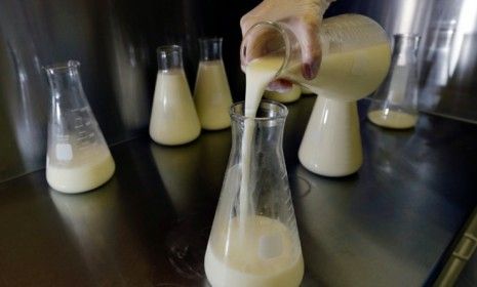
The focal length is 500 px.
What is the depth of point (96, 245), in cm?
58.2
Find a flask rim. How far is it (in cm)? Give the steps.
Pixel: (280, 33)
Endpoints: (241, 43), (290, 44)
Size in pixels = √((290 − 241)² + (44 − 43)²) = 49 px
Physical size ≈ 4.7 cm
Depth = focal length × physical size ÷ size in pixels = 500 × 4.7 ÷ 49 = 48.0 cm
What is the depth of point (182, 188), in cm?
71.0
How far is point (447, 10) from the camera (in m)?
0.928
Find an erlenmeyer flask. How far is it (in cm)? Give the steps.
Pixel: (74, 135)
Endpoints: (63, 63), (83, 191)
Size in pixels = √((83 − 63)² + (191 − 63)²) = 130 px
Physical size ≈ 17.7 cm
Depth = focal length × physical size ÷ size in pixels = 500 × 17.7 ÷ 130 = 68.1 cm
